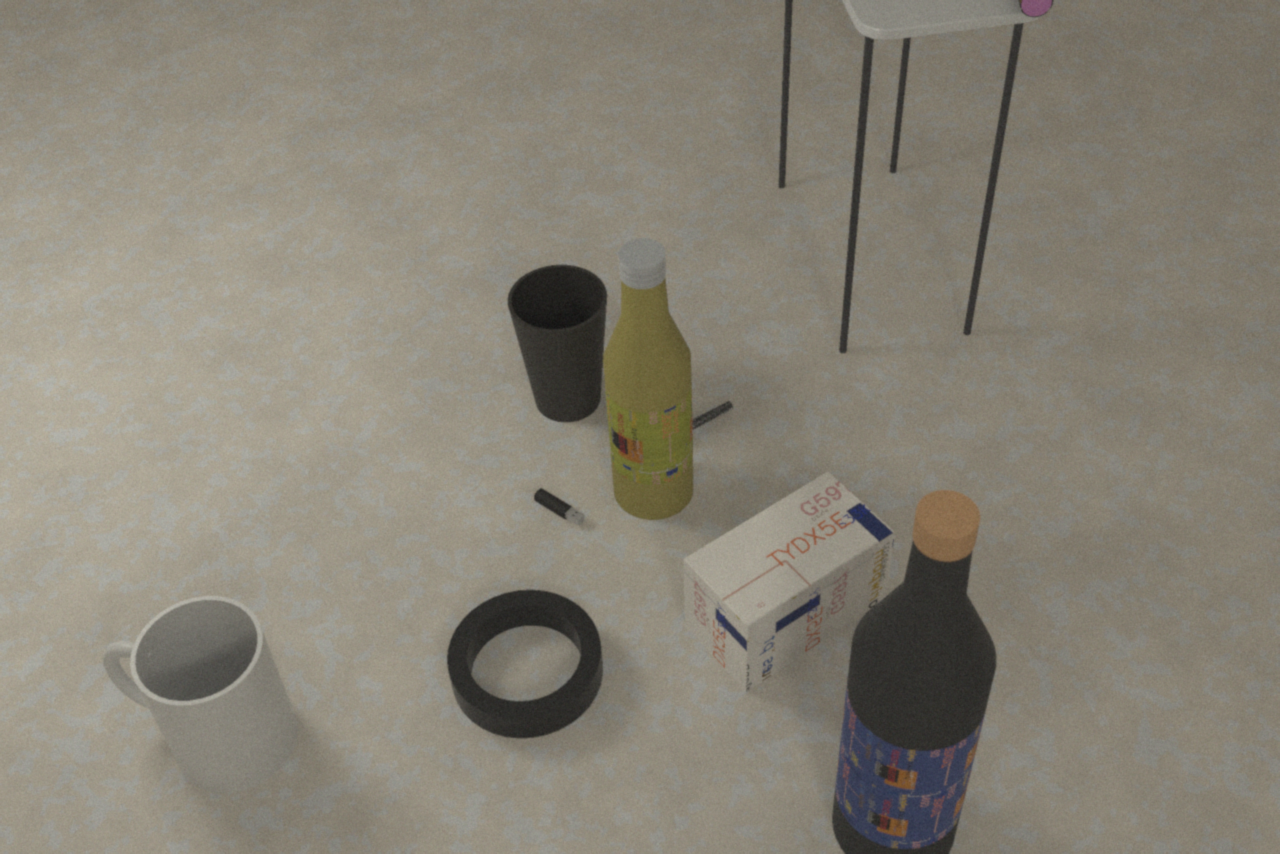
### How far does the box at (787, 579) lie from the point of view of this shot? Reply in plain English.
From the viewpoint of this photo, the box at (787, 579) is 0.960 meters away.

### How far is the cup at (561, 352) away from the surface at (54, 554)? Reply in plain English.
The distance of the cup at (561, 352) from the surface at (54, 554) is about 0.401 meters.

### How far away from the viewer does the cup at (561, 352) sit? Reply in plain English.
The z-distance from the camera to the cup at (561, 352) is 1.098 meters.

